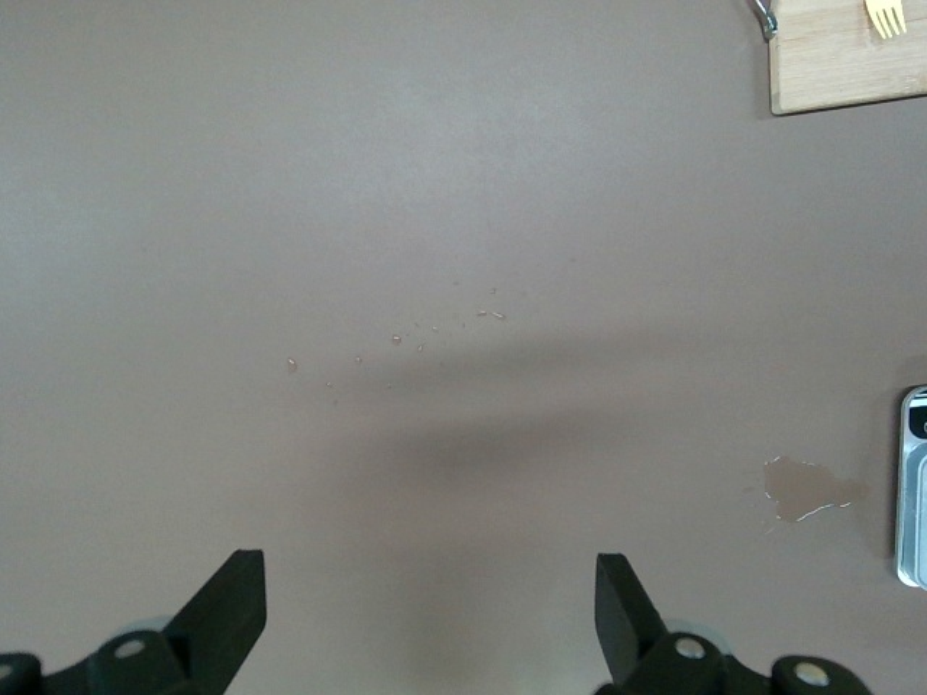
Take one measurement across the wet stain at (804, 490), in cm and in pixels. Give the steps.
Real size ≈ 9.8 cm
Opposite edges: (765, 490), (865, 490)
Apparent size = 865 - 765 = 100 px
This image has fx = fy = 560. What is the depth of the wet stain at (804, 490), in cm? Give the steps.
Distance from the camera = focal length × real size / apparent size = 560 × 9.8 / 100 = 54.9 cm
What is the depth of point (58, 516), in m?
0.58
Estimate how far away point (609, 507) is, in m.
0.56
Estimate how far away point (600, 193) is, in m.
0.50
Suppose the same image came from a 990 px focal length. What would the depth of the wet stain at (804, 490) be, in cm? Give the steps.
Distance from the camera = focal length × real size / apparent size = 990 × 9.8 / 100 = 97.0 cm
